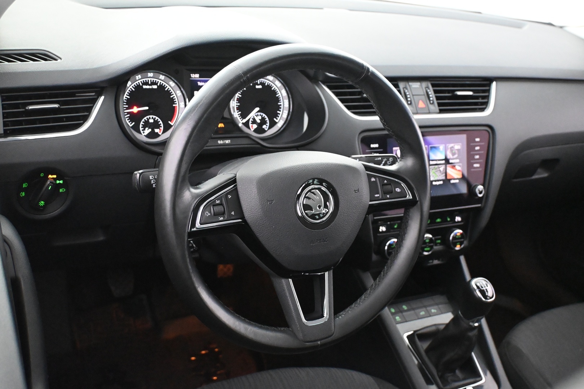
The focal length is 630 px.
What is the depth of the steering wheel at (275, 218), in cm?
76.4
